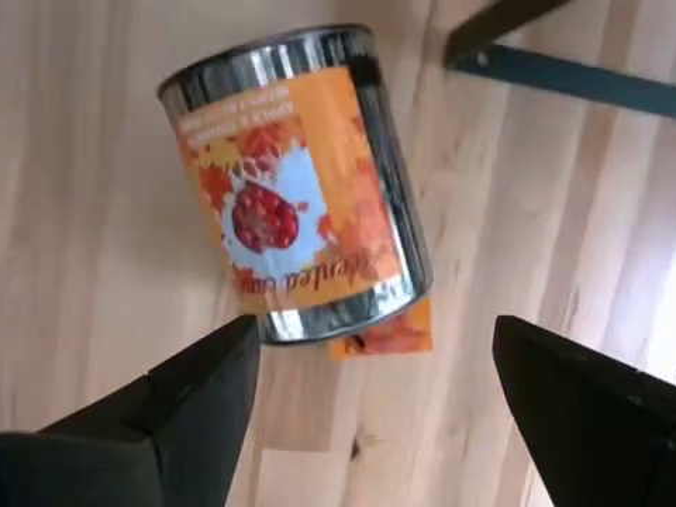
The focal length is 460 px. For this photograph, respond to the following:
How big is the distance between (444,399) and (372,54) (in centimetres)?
17.9

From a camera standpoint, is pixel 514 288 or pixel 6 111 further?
pixel 514 288

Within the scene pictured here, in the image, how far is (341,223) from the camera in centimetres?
13.7

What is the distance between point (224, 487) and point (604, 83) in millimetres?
248

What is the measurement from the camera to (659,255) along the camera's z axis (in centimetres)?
25.1

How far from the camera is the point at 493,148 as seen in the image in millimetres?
223

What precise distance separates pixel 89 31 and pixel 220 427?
0.178 metres

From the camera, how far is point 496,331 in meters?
0.106

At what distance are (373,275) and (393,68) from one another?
0.376ft

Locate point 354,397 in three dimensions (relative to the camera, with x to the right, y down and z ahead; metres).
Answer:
(0.008, 0.074, 0.235)

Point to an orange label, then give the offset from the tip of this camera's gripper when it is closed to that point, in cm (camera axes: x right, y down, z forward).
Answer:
(299, 183), offset (-2.3, -3.9, 2.4)

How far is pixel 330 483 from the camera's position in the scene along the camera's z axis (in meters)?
0.242

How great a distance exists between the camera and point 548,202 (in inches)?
9.19

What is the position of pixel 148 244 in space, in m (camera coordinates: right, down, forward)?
(-0.084, -0.004, 0.204)

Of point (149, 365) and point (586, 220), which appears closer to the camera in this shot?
point (149, 365)

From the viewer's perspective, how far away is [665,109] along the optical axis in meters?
0.237

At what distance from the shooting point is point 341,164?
0.134 metres

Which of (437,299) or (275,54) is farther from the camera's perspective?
(437,299)
